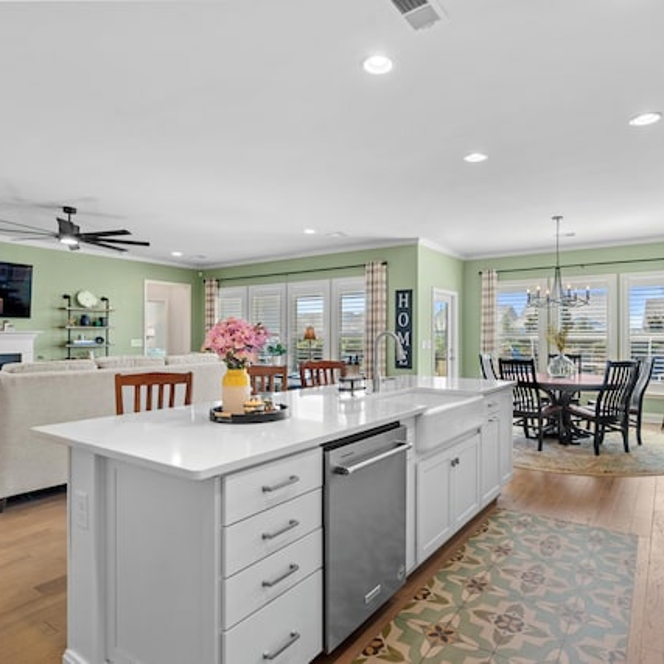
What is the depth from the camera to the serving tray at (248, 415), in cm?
206.2
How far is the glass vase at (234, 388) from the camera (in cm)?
212.5
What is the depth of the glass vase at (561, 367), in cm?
582.4
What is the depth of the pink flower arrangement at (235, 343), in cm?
215.6
